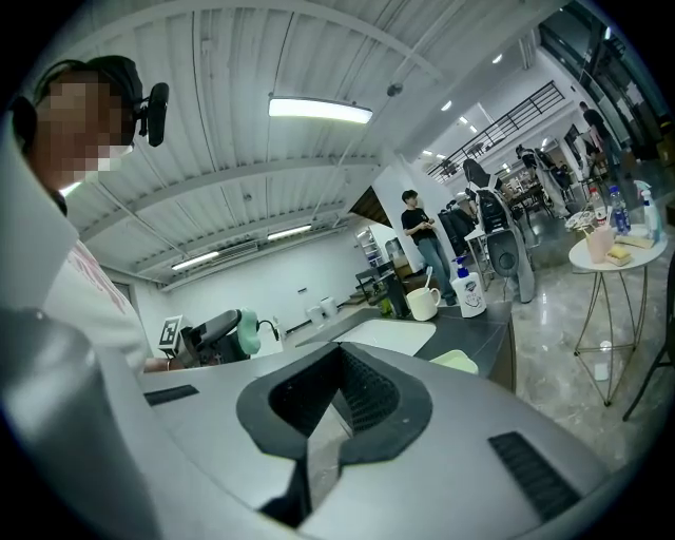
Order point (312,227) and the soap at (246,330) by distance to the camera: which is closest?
soap at (246,330)
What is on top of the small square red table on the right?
The table on the right is round and white, not square and red, and it holds several bottles, a pink container and some yellow sponge-like items.
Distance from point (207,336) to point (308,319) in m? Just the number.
4.76
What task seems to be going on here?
It looks like someone with a head-mounted device is using hand-held grippers to handle washing items at a counter, though the exact step isn't clear.
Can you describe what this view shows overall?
This is a wide fisheye view of a large, bright indoor space with a white ribbed ceiling and long light fixtures. A dark gripper opening is in the foreground, with a counter of household items just beyond it and a person wearing a head-mounted device on the left. Farther back there are other people, some equipment and a small round table holding bottles.
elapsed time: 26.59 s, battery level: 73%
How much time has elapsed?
The elapsed time is 26.59 s.
